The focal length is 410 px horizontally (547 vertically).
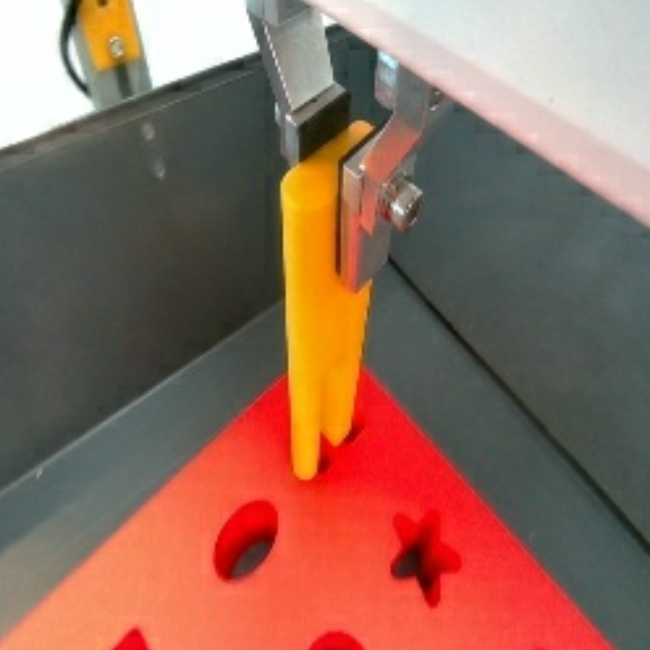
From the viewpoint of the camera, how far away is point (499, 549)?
0.720 ft

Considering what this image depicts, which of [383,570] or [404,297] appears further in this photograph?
[404,297]

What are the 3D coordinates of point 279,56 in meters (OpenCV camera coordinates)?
(-0.013, -0.059, 0.118)

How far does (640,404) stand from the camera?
0.900 feet

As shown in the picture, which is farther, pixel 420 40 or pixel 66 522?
pixel 66 522

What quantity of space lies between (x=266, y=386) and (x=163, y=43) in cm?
41.3

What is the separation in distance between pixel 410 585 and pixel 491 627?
4.1cm

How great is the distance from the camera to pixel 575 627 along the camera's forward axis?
0.665 ft

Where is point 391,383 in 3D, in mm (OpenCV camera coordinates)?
(53, 35, 328)

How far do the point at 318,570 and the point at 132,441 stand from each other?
0.162m

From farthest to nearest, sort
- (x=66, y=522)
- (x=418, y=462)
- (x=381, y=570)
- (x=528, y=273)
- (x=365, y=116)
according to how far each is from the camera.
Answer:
(x=365, y=116) > (x=528, y=273) > (x=66, y=522) > (x=418, y=462) > (x=381, y=570)

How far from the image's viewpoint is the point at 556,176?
12.27 inches

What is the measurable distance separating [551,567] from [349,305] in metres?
0.209

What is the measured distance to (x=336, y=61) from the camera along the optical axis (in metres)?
0.306

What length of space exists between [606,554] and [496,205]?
204mm

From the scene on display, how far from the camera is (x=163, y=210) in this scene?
27.5cm

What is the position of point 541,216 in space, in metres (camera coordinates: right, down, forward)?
(0.168, -0.063, 0.317)

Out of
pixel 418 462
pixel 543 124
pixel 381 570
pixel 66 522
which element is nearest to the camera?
pixel 543 124

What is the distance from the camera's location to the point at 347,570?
211 millimetres

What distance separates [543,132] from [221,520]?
0.677 ft

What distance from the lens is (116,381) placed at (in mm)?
296

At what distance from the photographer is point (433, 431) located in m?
0.309

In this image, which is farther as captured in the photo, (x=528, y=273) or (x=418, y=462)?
(x=528, y=273)
